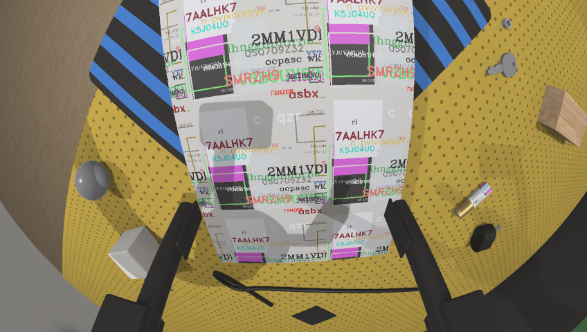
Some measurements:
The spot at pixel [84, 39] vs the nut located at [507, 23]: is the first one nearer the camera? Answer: nope
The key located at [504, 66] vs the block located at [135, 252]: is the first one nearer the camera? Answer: yep
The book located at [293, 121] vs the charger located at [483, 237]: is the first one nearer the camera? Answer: yep
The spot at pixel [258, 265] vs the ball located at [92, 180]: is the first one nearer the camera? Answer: nope
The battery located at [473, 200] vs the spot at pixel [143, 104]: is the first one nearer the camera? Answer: nope
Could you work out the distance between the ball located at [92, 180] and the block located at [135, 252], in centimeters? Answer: Roughly 9.2 centimeters in a straight line.
